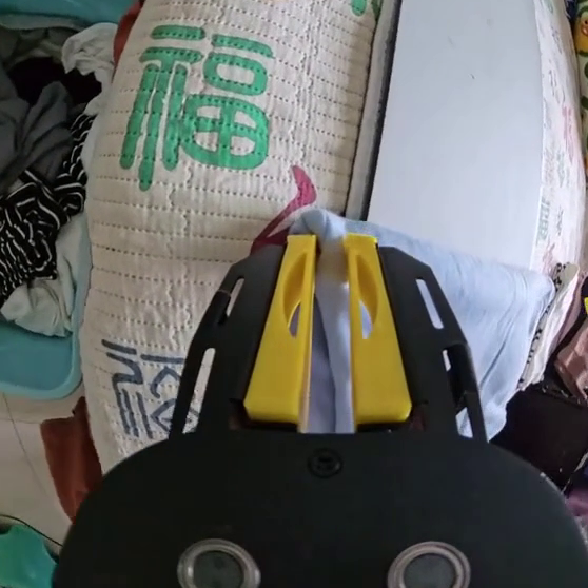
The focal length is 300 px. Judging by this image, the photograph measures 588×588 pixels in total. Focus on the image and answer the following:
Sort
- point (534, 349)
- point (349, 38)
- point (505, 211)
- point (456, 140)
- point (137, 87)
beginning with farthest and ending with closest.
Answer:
point (534, 349), point (505, 211), point (456, 140), point (349, 38), point (137, 87)

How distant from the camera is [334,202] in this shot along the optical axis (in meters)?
0.233

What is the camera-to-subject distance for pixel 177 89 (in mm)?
159

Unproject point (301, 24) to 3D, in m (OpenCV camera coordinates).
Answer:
(0.000, -0.214, 0.173)

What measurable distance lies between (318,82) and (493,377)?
507mm

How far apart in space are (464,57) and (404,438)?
41.2cm

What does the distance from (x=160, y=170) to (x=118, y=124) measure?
4.9 cm

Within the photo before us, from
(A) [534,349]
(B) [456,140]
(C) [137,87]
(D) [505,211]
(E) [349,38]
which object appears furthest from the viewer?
(A) [534,349]

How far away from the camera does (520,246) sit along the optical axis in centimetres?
43.6

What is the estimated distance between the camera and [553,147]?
51.8 centimetres

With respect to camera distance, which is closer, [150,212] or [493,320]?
[150,212]

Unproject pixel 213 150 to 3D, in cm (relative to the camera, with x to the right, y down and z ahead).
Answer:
(-5.7, -9.3, 17.9)

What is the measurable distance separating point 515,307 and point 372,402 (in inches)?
16.00

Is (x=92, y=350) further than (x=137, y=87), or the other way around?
(x=92, y=350)

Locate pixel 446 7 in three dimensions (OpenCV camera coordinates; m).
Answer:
(0.178, -0.337, 0.209)

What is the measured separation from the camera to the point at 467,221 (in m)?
0.313

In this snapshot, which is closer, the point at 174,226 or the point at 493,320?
the point at 174,226

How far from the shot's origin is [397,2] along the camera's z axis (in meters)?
0.184

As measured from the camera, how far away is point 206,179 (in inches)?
7.15

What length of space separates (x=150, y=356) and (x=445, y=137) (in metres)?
0.342

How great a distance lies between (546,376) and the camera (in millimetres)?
924

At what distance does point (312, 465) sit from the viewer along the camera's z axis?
0.054m

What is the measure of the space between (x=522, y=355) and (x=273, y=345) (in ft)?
2.068
